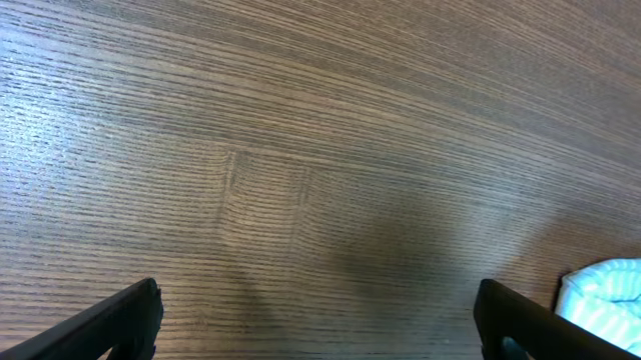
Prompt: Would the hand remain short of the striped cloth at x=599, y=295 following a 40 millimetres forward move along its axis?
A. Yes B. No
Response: A

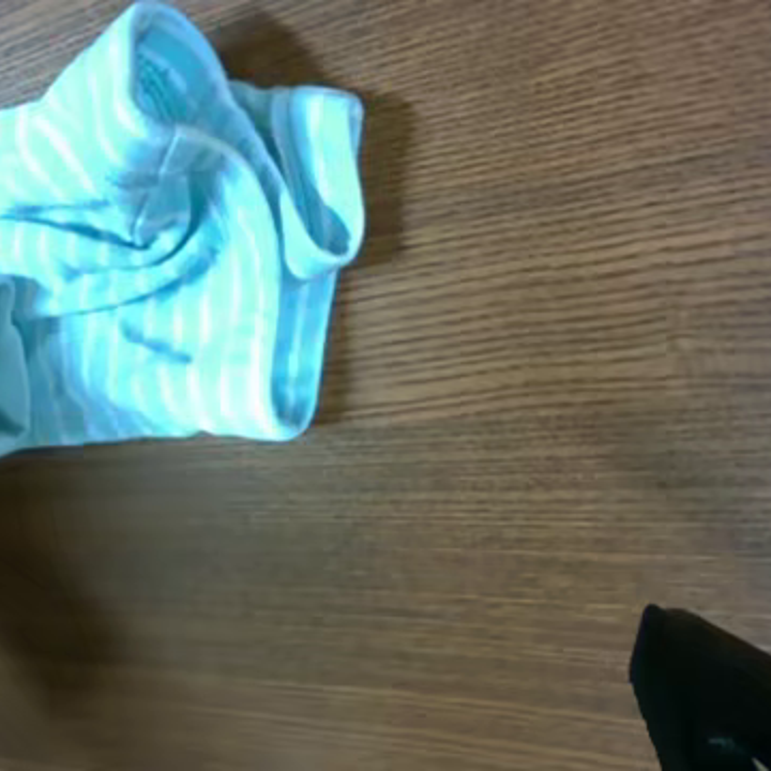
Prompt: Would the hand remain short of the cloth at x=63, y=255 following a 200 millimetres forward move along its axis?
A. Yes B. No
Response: B

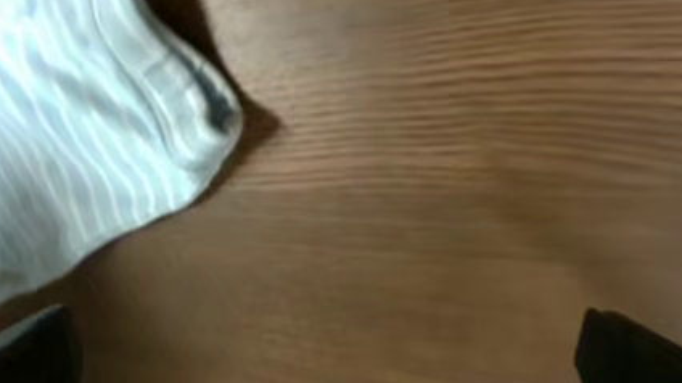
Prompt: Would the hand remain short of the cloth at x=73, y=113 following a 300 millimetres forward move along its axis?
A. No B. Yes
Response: A

